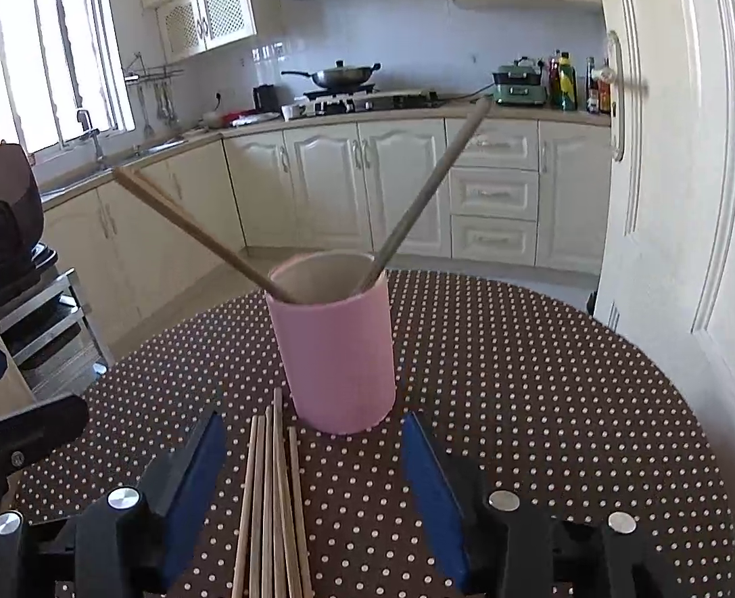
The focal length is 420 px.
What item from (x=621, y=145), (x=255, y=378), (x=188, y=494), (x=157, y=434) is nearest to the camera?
(x=188, y=494)

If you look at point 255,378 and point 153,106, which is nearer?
point 255,378

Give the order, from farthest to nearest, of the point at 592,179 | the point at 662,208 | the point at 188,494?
the point at 592,179 → the point at 662,208 → the point at 188,494

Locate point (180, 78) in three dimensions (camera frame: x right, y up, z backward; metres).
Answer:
(-1.174, 1.476, -2.291)

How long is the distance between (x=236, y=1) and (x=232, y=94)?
692mm

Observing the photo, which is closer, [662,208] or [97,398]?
[97,398]

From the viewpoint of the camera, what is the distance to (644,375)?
0.964ft

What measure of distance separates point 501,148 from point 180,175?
144.3 cm

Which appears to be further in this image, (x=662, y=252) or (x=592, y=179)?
(x=592, y=179)

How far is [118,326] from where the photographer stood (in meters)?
1.540

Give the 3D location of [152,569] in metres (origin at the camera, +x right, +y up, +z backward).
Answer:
(-0.036, -0.047, -0.055)

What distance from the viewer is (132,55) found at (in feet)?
6.296

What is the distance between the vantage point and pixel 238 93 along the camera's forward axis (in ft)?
7.840

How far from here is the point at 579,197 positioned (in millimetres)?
1545

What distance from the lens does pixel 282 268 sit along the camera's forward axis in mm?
280

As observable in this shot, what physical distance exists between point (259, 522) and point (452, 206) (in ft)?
5.664

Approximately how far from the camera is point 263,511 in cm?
22.3

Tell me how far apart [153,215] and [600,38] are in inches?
89.80

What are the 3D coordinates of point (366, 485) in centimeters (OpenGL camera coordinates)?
(0.1, -11.4, -24.2)

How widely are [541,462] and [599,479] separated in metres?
0.043

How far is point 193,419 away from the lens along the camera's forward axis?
0.304 meters

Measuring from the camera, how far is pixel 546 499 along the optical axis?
21.8cm

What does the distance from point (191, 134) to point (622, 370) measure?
2497mm
